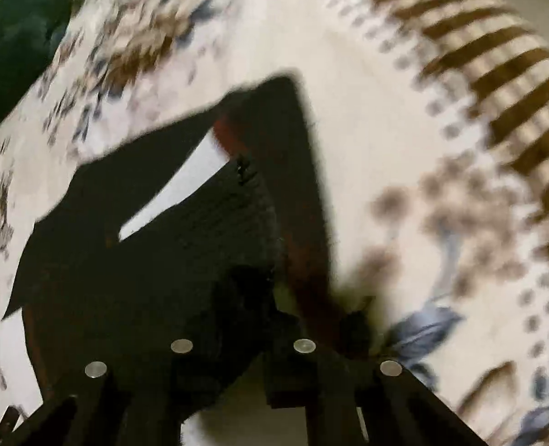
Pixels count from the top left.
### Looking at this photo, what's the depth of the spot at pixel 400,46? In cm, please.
20 cm

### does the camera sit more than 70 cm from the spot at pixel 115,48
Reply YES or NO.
NO

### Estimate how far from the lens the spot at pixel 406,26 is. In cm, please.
20 cm

